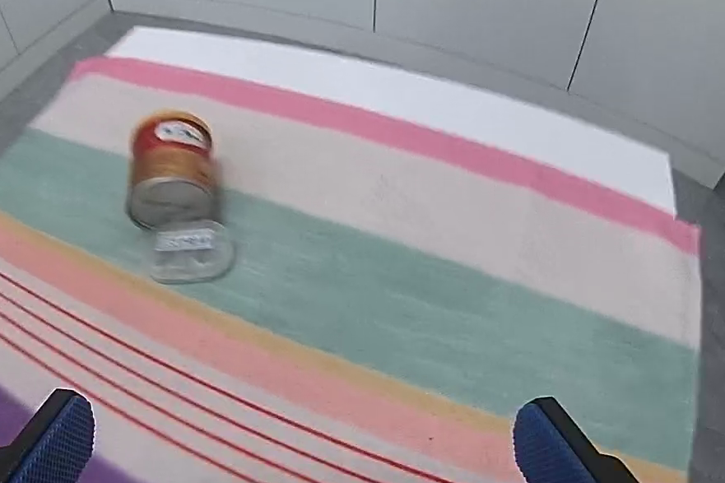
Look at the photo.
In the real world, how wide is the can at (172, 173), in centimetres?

I'd say 5.3 cm.

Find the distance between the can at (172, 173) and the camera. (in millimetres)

288 mm or so.

